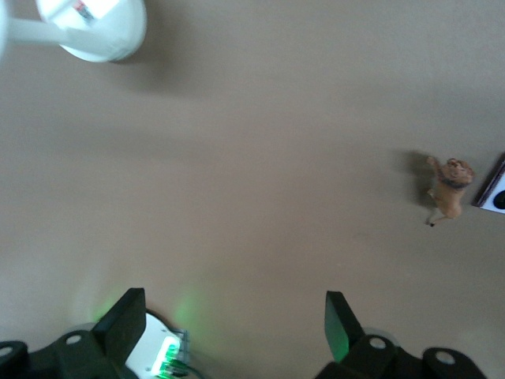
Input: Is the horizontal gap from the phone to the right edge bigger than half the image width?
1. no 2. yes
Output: 1. no
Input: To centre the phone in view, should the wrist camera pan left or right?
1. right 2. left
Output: 1. right
